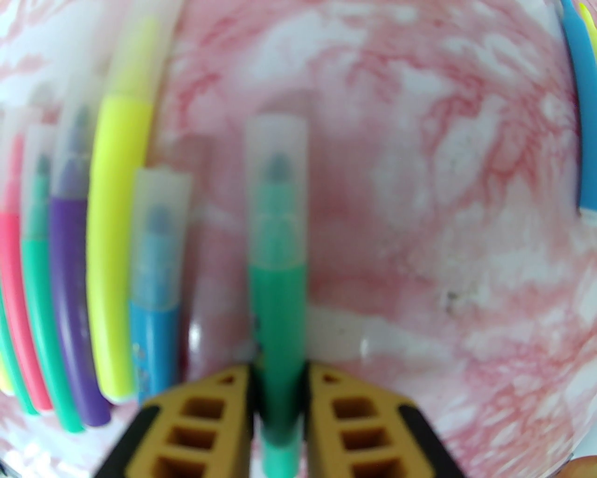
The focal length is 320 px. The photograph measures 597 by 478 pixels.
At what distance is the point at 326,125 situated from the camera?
8.0 cm

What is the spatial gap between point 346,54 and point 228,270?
0.070 meters

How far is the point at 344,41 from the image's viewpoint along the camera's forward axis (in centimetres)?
7.5

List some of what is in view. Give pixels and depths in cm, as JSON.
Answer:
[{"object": "capped blue pen", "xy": [154, 303], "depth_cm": 7.6}, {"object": "green pen", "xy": [279, 303], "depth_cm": 7.5}]

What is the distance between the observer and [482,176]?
81 mm

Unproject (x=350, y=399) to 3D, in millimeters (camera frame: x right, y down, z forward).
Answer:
(17, 43, 66)

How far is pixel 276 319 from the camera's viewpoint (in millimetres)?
75

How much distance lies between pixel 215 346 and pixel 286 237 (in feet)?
0.148

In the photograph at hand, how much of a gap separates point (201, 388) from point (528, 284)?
0.119m

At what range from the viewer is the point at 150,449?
0.044 m

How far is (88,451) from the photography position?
10.8cm

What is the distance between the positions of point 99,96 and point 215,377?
0.089 metres

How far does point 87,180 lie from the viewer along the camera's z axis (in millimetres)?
73

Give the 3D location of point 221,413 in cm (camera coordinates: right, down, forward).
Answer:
(-1.5, 4.7, 6.7)

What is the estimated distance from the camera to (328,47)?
75mm
